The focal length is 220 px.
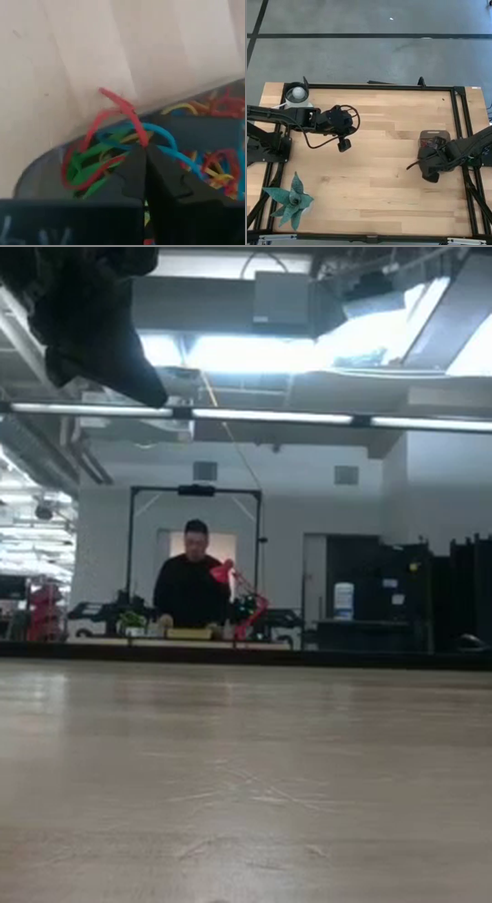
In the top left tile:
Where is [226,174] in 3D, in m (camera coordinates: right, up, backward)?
(0.070, -0.035, -0.150)

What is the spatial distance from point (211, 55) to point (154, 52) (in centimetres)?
4.9

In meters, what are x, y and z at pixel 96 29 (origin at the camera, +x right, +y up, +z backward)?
(-0.019, 0.069, -0.162)

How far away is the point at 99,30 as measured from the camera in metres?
0.16

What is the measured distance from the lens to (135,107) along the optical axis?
17.4 cm

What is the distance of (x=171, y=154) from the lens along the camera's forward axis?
0.408 feet

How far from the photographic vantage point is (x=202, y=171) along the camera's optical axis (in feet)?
0.47

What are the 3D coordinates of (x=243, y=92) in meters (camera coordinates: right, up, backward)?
(0.100, 0.025, -0.184)

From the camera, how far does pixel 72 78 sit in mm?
164

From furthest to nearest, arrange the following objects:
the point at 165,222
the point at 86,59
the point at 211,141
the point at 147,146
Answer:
the point at 86,59
the point at 211,141
the point at 147,146
the point at 165,222

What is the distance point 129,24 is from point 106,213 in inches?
6.25

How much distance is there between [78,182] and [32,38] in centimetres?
10.8

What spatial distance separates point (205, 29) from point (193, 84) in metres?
0.04

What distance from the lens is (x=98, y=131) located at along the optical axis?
6.53 inches

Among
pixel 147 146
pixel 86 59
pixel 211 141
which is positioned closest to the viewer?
pixel 147 146

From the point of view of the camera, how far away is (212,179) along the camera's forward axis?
0.486ft

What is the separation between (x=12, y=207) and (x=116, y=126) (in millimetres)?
130

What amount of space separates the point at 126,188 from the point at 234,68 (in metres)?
0.16

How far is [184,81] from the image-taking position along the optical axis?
0.18m

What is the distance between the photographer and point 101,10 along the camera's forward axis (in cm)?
16.1

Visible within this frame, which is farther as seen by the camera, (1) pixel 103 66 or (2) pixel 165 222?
(1) pixel 103 66

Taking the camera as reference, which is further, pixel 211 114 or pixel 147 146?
pixel 211 114
